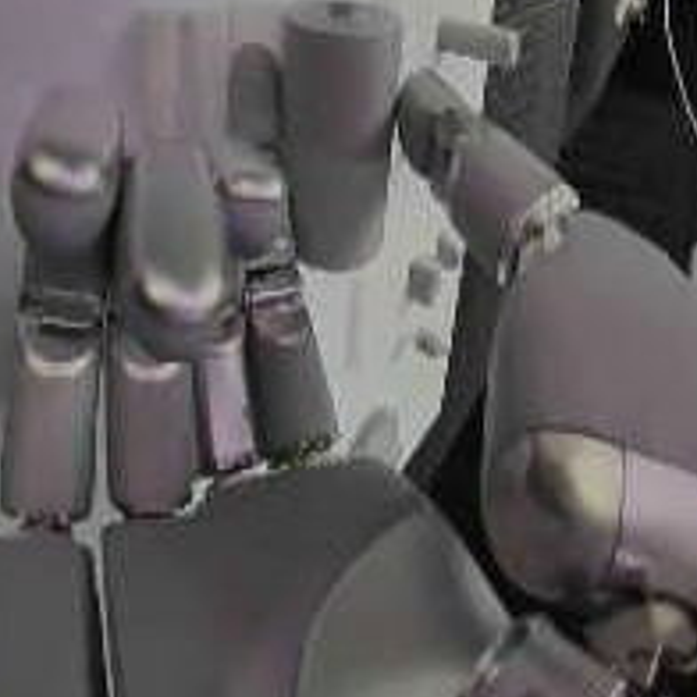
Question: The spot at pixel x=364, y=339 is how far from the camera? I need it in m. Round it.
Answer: 0.27 metres

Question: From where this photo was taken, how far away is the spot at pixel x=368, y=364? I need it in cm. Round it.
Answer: 29 centimetres

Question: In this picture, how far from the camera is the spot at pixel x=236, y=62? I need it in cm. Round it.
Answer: 13 centimetres

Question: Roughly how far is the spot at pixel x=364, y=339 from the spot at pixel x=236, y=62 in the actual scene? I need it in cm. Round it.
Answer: 16 centimetres

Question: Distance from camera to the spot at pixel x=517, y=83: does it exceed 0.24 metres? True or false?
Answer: true

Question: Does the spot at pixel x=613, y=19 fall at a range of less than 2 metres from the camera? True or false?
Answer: true

